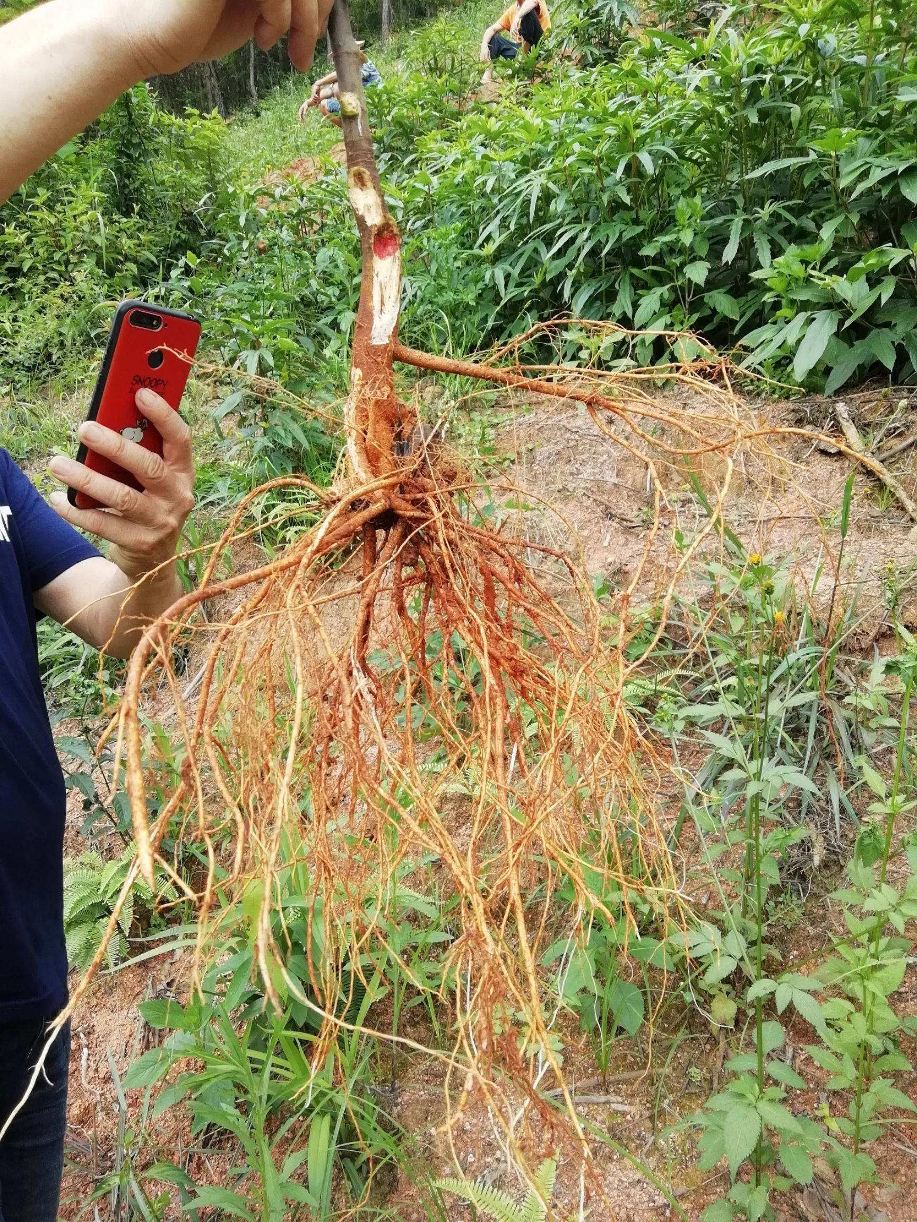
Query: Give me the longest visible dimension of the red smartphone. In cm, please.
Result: 15.7
